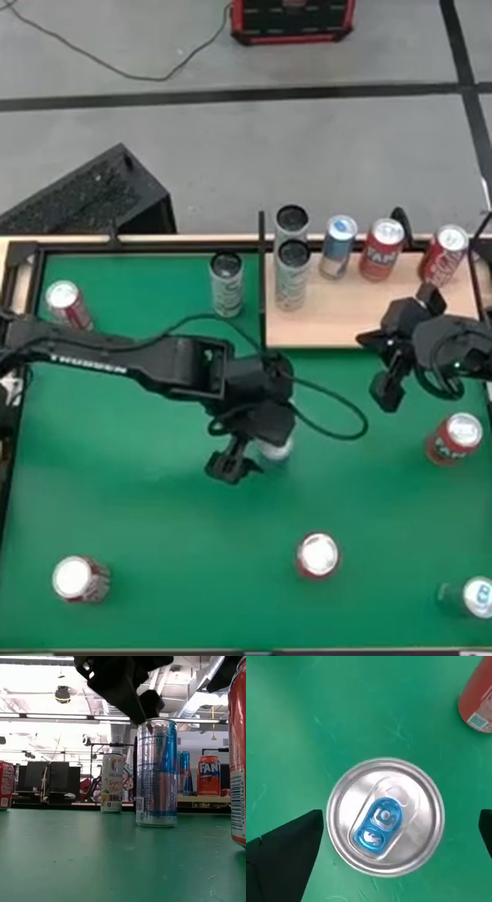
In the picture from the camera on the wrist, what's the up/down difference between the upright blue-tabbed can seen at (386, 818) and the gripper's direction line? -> You need 0.4cm up.
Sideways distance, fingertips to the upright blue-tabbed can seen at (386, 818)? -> For the upright blue-tabbed can seen at (386, 818): 0.8cm to the left.
